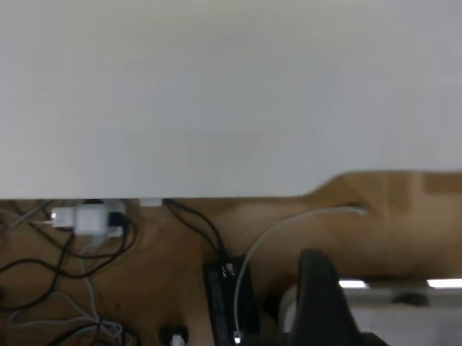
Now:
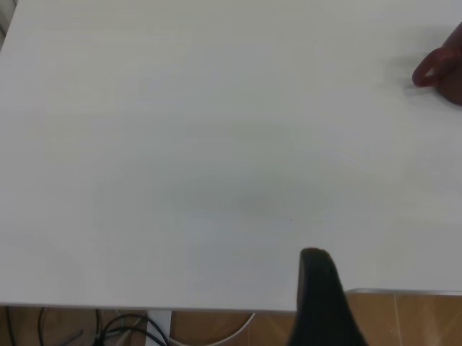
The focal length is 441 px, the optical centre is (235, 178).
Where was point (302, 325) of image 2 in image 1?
on the gripper
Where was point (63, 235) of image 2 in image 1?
[26, 122]
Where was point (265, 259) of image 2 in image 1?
[254, 143]
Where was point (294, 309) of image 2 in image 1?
[286, 195]
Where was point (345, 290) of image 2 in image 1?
[340, 172]
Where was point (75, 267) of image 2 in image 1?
[46, 159]
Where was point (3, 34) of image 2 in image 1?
out of view
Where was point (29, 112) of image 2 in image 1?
out of view
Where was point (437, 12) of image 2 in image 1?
out of view
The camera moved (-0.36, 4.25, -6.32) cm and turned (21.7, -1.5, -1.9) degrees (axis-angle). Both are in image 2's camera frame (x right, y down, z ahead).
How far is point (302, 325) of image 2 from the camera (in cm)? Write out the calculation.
In image 1: it moves with the camera, so can't triangulate
Estimated depth ≈ 8.8 cm
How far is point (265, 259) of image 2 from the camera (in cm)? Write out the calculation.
In image 1: (254, 143)
Lens distortion: small
With the camera's turn undone = (254, 143) rotated by (-21.7, 1.5, 1.9) degrees = (265, 315)
Parallax in y = 315 - 259 = 56 px
Pixels from centre = 315 - 178 = 137 px
Depth = (focal length × move down - pixels from centre × move ahead) / parallax = (441 × 4.25 - 137 × (-6.32)) / 56 = (1874.25 - (-865.84)) / 56 = 2740.09 / 56 = 48.9 cm
